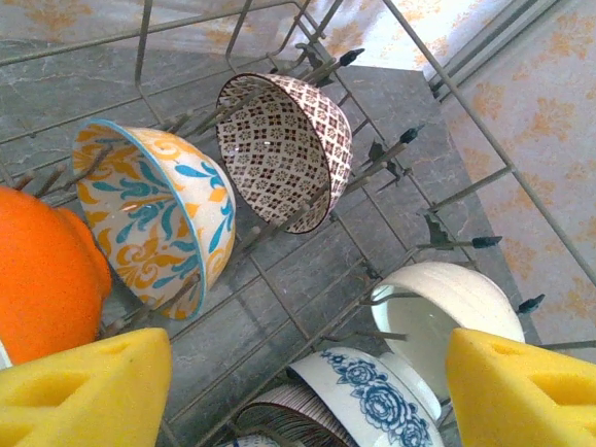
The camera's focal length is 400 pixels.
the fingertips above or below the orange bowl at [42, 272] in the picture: below
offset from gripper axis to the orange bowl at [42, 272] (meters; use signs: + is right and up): (-0.109, -0.027)
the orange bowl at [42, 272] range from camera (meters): 0.163
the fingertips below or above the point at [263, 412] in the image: above
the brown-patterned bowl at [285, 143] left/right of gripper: left
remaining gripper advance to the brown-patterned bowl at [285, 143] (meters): 0.246
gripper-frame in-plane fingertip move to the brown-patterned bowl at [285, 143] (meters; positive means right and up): (-0.019, -0.033)
